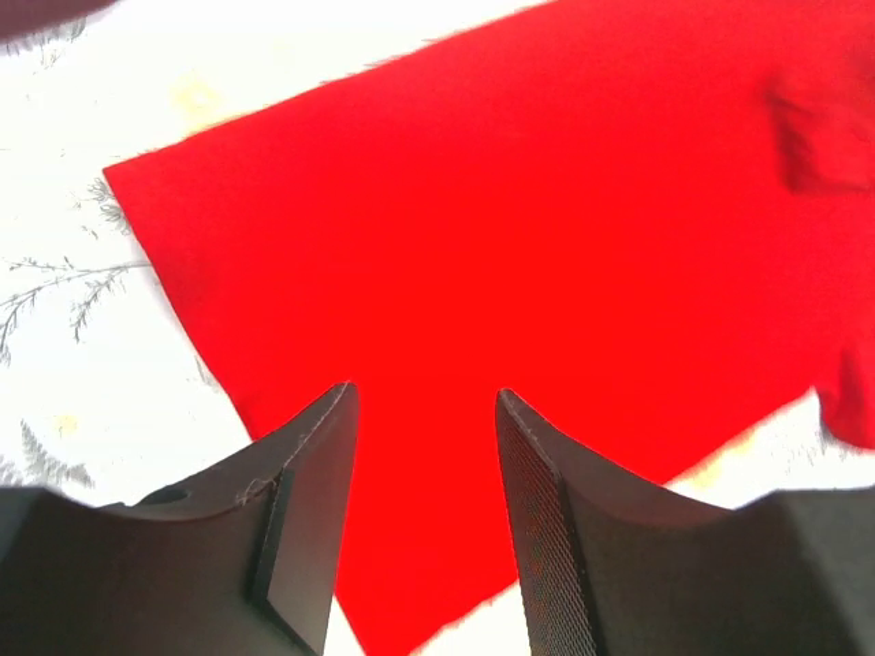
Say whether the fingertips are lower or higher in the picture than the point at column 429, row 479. higher
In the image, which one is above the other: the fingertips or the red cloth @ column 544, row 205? the red cloth @ column 544, row 205
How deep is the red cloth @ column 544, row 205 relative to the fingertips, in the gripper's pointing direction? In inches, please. 6.8 in
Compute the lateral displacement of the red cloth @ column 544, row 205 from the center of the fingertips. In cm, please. right by 6.9 cm
